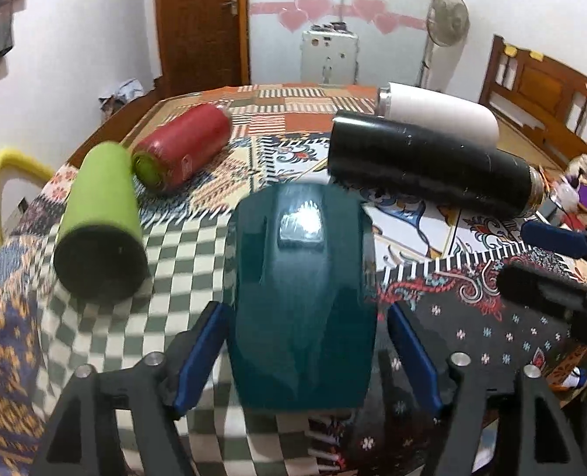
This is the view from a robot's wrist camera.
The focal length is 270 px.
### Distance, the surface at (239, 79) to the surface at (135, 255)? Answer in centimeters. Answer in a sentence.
The vector from the surface at (239, 79) to the surface at (135, 255) has a length of 263.4 cm.

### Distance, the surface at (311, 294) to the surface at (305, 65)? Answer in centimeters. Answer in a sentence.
The vector from the surface at (311, 294) to the surface at (305, 65) has a length of 177.0 cm.

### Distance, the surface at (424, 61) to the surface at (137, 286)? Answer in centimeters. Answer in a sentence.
The vector from the surface at (424, 61) to the surface at (137, 286) has a length of 218.3 cm.

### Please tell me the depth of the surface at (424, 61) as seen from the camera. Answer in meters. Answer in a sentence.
The estimated depth of the surface at (424, 61) from the camera is 1.502 m.

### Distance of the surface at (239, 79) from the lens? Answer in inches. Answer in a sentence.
The range from the camera to the surface at (239, 79) is 88.0 in.

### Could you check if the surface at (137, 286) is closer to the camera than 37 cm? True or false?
true

